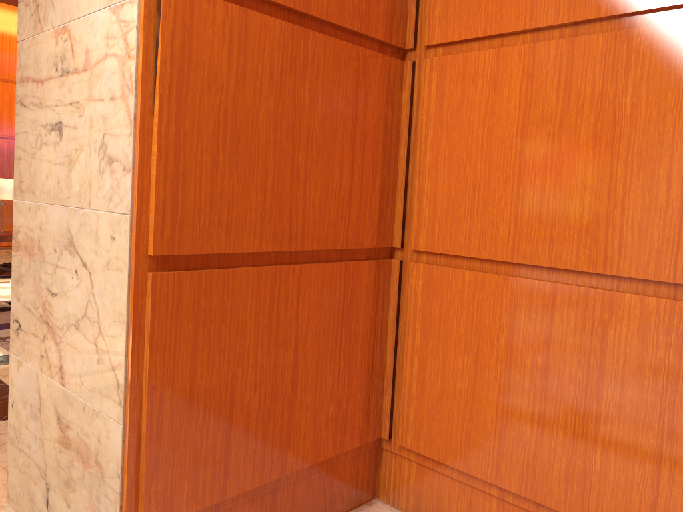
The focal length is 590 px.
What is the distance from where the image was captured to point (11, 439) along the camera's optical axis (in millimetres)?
2301

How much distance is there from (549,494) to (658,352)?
2.02 ft

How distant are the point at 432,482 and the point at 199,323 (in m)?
1.20

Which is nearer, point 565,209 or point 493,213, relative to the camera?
point 565,209

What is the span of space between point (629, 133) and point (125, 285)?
155 centimetres

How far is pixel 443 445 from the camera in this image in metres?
2.26

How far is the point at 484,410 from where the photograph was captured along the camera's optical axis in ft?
7.00

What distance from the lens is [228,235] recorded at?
1823mm

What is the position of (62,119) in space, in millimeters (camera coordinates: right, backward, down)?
(-922, -1952, -375)

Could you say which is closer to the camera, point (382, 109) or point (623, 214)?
point (623, 214)

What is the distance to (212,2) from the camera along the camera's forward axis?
5.62ft

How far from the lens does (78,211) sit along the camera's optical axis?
6.13ft

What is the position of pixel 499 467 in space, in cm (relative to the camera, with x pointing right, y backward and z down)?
(56, -209, 83)

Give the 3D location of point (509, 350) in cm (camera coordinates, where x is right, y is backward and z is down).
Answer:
(59, -207, 41)

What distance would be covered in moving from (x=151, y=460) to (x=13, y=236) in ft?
3.69

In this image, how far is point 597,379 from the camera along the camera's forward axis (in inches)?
73.2

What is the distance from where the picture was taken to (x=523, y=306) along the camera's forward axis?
203cm

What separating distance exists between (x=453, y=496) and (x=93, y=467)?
1.31 metres

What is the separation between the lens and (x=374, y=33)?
87.8 inches

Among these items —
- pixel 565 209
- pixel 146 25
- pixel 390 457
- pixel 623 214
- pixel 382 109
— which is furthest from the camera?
pixel 390 457

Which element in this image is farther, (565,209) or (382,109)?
(382,109)

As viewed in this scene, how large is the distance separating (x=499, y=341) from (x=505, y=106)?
829 millimetres

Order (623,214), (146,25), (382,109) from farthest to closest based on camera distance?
1. (382,109)
2. (623,214)
3. (146,25)
